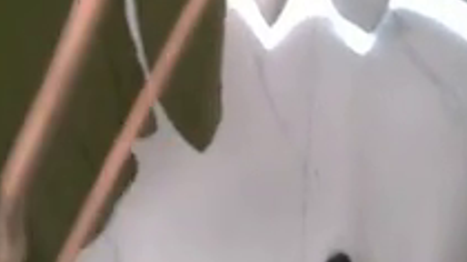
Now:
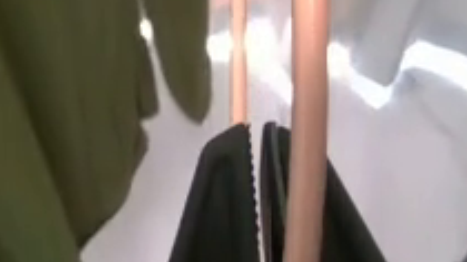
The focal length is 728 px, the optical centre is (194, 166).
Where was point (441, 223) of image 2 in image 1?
[428, 182]
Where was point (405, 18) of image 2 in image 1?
out of view
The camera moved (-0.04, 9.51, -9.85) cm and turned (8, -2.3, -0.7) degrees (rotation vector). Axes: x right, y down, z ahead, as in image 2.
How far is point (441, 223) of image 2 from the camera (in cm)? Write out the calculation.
Same point in image 1: (428, 182)
Lens distortion: small
With the camera's turn undone = (428, 182) rotated by (-8, 2.3, 0.7) degrees = (463, 289)
Parallax in y = 289 - 223 = 66 px
Pixels from centre = 289 - 166 = 123 px
Depth = (focal length * move down - pixels from centre * move ahead) / parallax = (728 * 9.51 - 123 * (-9.85)) / 66 = (6923.28 - (-1211.55)) / 66 = 8134.83 / 66 = 123.3 cm
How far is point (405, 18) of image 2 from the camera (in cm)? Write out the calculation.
Same point in image 1: out of view, so can't triangulate
Estimated depth ≈ 121.3 cm
